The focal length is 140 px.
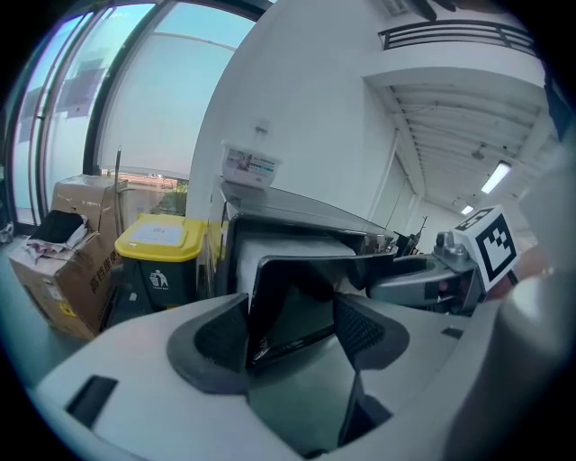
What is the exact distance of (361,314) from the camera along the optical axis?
59 millimetres

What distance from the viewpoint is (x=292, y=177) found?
105.5cm

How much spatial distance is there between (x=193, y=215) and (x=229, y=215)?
887 mm

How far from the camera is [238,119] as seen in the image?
67.8cm

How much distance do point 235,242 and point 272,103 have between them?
1065mm

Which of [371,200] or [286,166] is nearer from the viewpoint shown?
[286,166]

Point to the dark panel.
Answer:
(292, 306)

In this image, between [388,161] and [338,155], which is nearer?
[338,155]

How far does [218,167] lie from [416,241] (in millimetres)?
5264

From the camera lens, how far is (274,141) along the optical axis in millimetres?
862

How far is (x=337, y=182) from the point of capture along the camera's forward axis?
1.334 m

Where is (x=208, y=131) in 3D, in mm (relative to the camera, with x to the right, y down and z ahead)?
(-485, -572, 620)

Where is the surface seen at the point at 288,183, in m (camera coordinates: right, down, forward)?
(-0.023, -0.364, 1.056)

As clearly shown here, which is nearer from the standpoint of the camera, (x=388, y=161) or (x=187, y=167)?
(x=187, y=167)

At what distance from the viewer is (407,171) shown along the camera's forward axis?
268.3 cm

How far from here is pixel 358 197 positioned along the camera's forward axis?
1667 mm

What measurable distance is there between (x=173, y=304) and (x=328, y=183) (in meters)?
1.512

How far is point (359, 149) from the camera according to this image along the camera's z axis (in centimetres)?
132.6
